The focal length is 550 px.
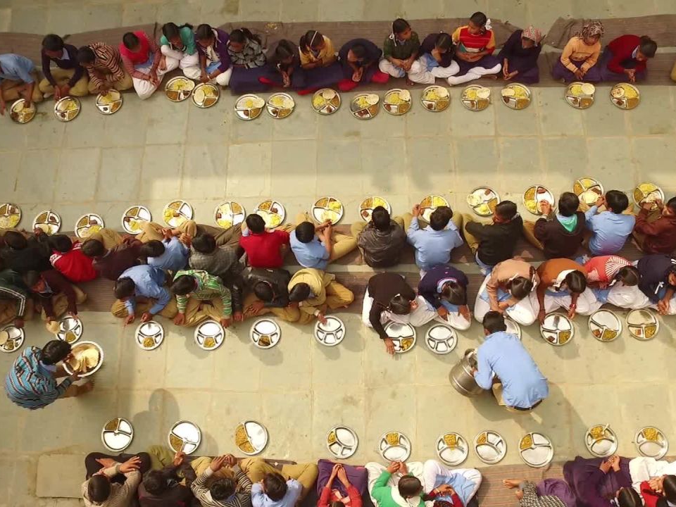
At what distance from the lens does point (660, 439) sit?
6127mm

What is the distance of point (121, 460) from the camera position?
620 centimetres

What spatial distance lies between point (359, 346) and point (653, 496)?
338 centimetres

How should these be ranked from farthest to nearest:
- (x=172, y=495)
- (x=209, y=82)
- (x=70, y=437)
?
1. (x=209, y=82)
2. (x=70, y=437)
3. (x=172, y=495)

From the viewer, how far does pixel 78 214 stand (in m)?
7.50

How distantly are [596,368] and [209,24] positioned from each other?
7.24 metres

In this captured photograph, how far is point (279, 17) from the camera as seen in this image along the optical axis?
834 centimetres

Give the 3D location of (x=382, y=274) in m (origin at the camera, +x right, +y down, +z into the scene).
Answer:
(0.50, 0.23, 6.21)

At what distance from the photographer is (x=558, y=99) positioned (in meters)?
7.59

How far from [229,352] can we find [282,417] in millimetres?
1018

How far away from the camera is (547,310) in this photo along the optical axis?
652 cm

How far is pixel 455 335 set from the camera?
6.61 m

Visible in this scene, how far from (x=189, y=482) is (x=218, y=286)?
211 cm

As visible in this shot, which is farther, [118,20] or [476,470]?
[118,20]

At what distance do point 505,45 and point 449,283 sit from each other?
3.62 metres

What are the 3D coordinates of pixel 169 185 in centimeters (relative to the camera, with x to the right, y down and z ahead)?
(-229, -93, 755)

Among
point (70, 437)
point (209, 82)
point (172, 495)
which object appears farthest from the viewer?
point (209, 82)

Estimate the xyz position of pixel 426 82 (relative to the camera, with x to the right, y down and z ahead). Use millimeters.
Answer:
(1232, -2387, 7684)

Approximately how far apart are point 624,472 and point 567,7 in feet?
20.9

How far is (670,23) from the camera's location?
7937 mm

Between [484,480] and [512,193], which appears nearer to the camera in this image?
[484,480]

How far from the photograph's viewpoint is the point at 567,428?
627 centimetres

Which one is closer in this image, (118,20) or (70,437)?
(70,437)
